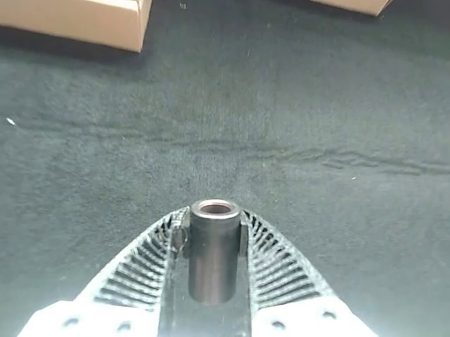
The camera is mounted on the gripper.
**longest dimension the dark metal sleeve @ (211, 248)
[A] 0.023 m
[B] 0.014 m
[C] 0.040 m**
[C]

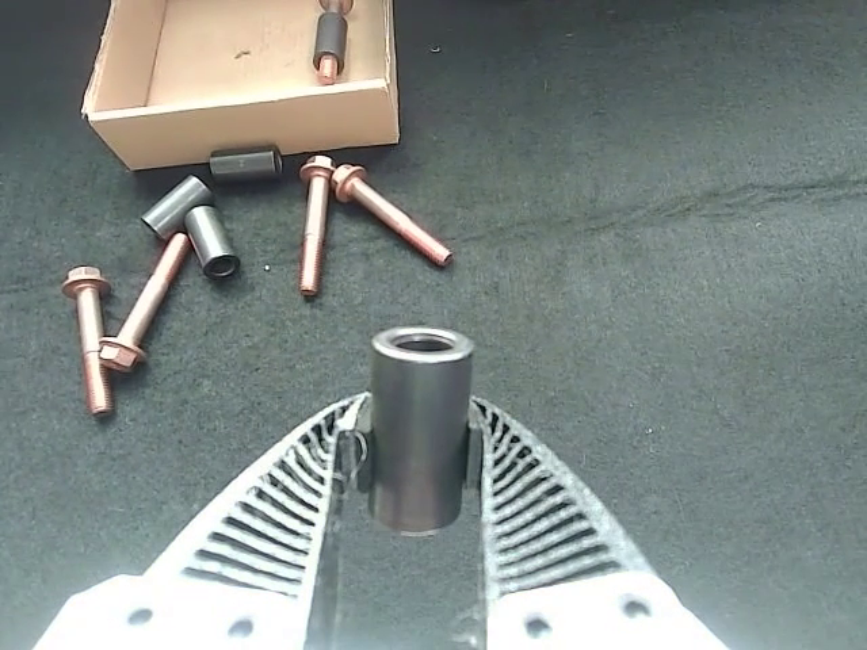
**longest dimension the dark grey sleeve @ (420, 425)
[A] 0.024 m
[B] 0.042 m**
[B]

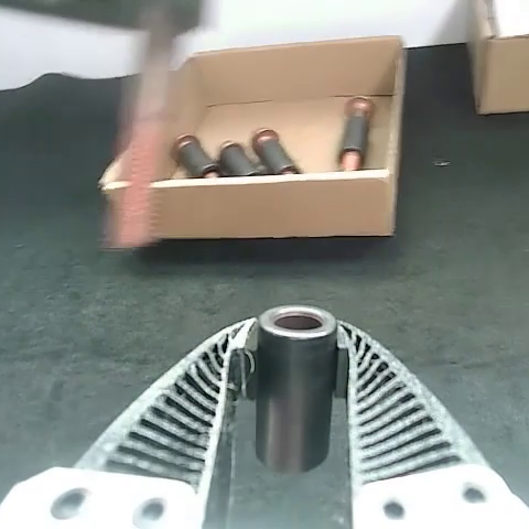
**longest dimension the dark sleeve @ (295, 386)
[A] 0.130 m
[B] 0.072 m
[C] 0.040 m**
[C]

